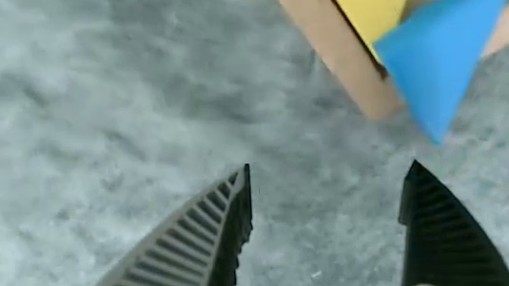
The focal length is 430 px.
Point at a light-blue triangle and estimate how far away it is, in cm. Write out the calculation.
Position in the image: (442, 49)
Edges: (408, 18), (482, 53)
Apparent size = sqrt((482 - 408)^2 + (53 - 18)^2) = 82 px
Real size ≈ 1.9 cm
Distance = focal length * real size / apparent size = 430 * 1.9 / 82 = 10.0 cm
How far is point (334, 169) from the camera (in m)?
0.137
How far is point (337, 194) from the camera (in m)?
0.143
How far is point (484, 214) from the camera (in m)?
0.156
